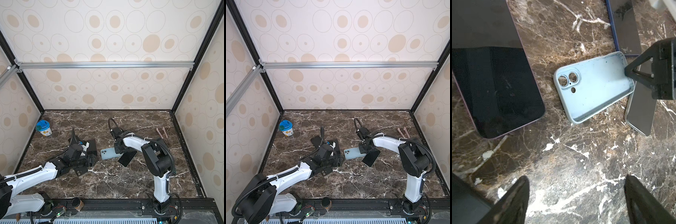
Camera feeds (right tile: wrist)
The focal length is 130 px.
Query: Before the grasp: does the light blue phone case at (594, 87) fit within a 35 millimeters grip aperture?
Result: no
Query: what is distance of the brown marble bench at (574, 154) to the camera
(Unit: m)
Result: approx. 0.182 meters
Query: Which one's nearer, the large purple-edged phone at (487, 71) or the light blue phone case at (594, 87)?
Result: the large purple-edged phone
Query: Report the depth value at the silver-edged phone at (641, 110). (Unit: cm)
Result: approx. 25.5 centimeters
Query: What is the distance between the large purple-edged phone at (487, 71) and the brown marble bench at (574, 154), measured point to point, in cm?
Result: approx. 13.6 centimeters
